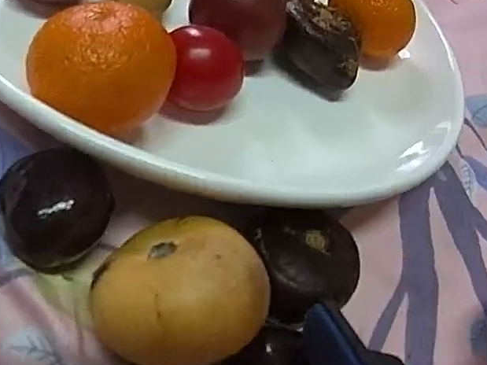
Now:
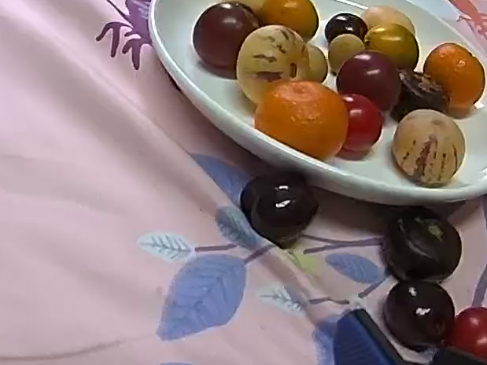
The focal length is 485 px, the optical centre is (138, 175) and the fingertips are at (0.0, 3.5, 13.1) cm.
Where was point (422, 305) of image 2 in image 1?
out of view
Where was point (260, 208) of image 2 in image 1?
[20, 206]
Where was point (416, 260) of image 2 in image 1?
[282, 292]
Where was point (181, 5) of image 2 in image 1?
out of view
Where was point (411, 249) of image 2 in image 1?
[274, 277]
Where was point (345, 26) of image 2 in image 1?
out of view
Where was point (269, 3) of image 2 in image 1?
out of view
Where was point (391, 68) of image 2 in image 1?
out of view
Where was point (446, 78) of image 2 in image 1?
[358, 13]
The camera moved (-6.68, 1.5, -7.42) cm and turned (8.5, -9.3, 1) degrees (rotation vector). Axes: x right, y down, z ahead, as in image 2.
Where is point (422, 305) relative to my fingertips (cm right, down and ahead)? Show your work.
Same point in image 1: out of view, so can't triangulate
Estimated depth ~ 17.0 cm
Right of the camera ~ 11.7 cm
Down from the camera ~ 5.4 cm
Offset = (right, down, depth) - fingertips = (11.7, 5.4, 17.0) - (0.0, 3.5, 13.1) = (11.7, 1.9, 3.9) cm
Between the fingers? no
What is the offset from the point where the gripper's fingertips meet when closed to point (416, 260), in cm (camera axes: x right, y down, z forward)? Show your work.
Same point in image 1: (282, 292)
Lens distortion: noticeable, but triangulation still works here
Corrected for the turn = (282, 292) rotated by (-8.5, 9.3, -1) degrees = (386, 379)
Parallax in y = 379 - 260 = 119 px
Pixels from centre = 379 - 175 = 204 px
Depth = (focal length * move down - pixels from centre * move ahead) / parallax = (485 * 1.5 - 204 * (-7.42)) / 119 = (727.5 - (-1513.68)) / 119 = 2241.18 / 119 = 18.8 cm
Right of the camera ~ 12.4 cm
Down from the camera ~ 3.8 cm
Offset = (right, down, depth) - fingertips = (12.4, 3.8, 18.8) - (0.0, 3.5, 13.1) = (12.4, 0.3, 5.7) cm
Between the fingers? no
